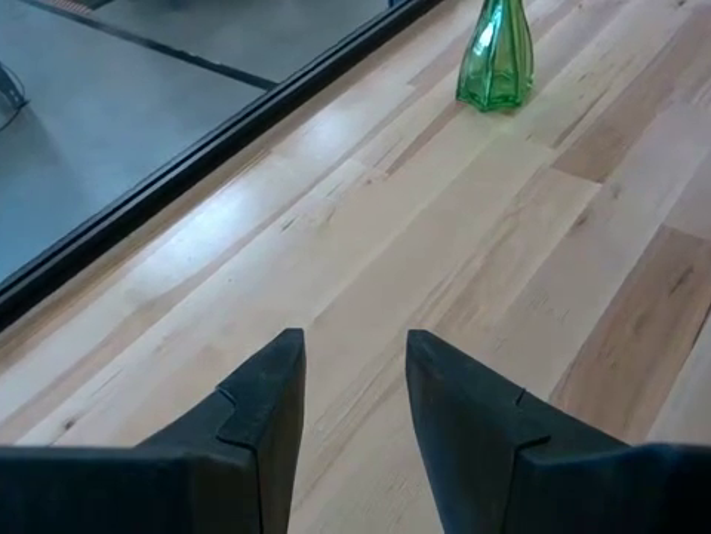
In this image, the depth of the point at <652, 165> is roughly 0.367 m.
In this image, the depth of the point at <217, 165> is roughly 0.435 m.
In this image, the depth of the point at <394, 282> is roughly 0.327 m.
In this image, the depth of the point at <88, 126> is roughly 2.316 m.
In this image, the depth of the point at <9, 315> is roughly 0.344 m.
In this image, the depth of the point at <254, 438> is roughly 0.059 m.
